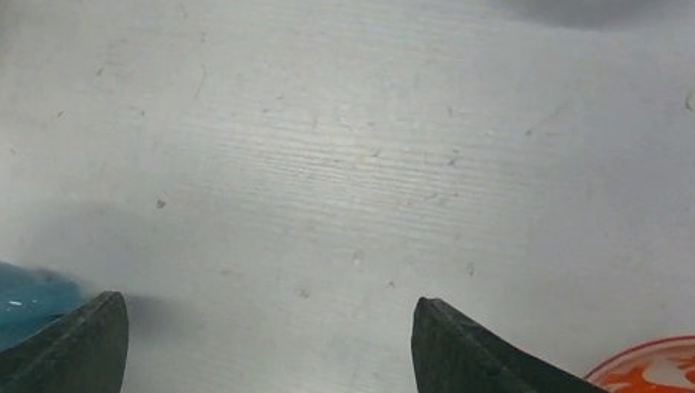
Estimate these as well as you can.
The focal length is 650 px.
How far does point (156, 6) lie from the point of view of this shot?
About 35.8 cm from the camera.
What is the depth value of point (365, 153)?
It's 32.5 cm away.
Depth reading at point (676, 266)?
Point (676, 266) sits about 29.1 cm away.
Can you tell how far point (177, 85) is from the camera?
Maybe 35.0 cm.
What depth does the camera see point (5, 214) at?
About 36.9 cm from the camera.
How far does the camera sit from point (685, 274)?
About 29.0 cm from the camera.
Could you estimate how far point (269, 350) is from the camera?
That's 32.7 cm.
